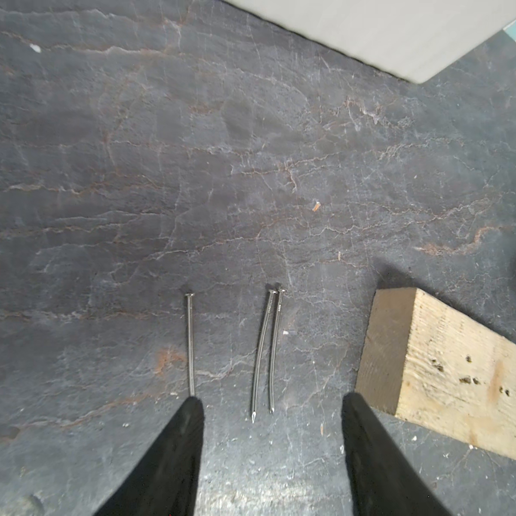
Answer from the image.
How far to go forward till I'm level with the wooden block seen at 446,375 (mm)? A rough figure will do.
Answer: That'd be 77 mm.
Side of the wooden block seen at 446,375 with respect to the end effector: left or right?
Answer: Should be right.
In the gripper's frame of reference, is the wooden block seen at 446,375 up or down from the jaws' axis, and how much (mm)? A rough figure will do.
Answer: The gripper should go 71 mm down.
